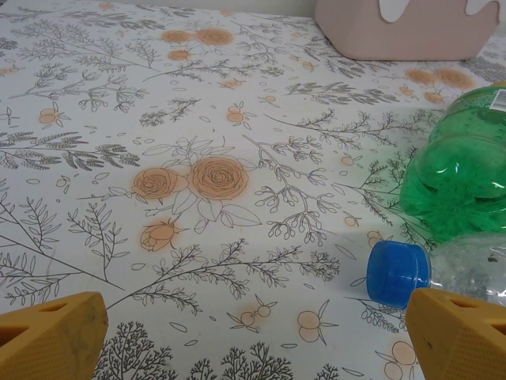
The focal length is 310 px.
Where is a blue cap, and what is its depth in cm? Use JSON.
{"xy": [397, 273], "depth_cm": 13.7}
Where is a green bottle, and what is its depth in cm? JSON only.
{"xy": [466, 158], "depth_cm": 16.2}
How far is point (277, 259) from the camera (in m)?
0.176
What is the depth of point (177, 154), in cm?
21.9
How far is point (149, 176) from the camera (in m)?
0.204
